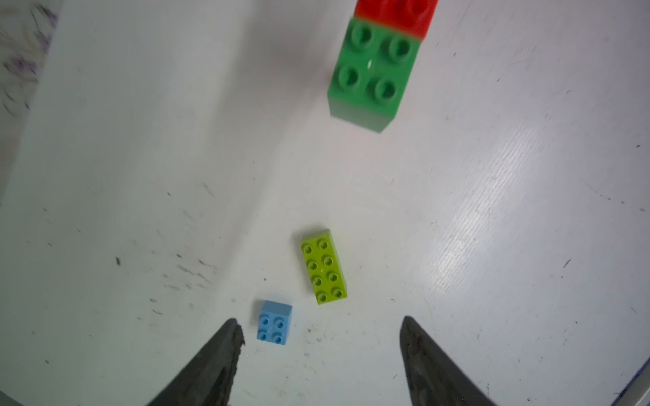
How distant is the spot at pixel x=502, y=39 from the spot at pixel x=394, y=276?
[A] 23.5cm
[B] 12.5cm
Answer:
[A] 23.5cm
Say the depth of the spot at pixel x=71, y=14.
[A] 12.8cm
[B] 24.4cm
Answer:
[B] 24.4cm
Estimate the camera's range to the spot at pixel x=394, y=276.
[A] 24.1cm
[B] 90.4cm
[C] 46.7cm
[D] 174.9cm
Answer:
[A] 24.1cm
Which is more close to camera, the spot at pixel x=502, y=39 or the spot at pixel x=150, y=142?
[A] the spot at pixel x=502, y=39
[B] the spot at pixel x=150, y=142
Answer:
[A] the spot at pixel x=502, y=39
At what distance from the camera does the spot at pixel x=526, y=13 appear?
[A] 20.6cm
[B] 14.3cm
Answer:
[A] 20.6cm
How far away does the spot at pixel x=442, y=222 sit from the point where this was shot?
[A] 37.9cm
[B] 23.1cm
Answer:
[B] 23.1cm
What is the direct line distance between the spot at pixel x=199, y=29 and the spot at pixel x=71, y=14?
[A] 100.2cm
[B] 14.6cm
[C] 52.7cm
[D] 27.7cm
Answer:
[B] 14.6cm
